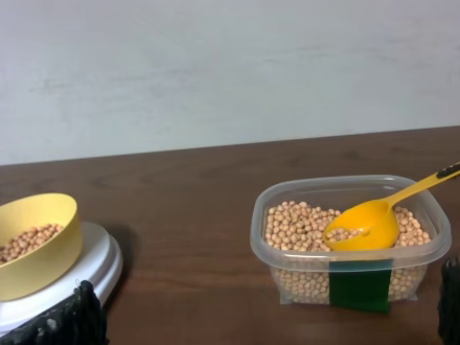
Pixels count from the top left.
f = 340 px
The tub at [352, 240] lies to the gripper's right.
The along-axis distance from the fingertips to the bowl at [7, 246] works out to 21.3 cm.
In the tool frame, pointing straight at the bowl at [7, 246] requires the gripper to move down.
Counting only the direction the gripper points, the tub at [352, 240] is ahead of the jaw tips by 16.3 cm.
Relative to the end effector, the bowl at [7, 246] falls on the left.
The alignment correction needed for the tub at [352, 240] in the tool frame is 7.5 cm right and 8.5 cm down.
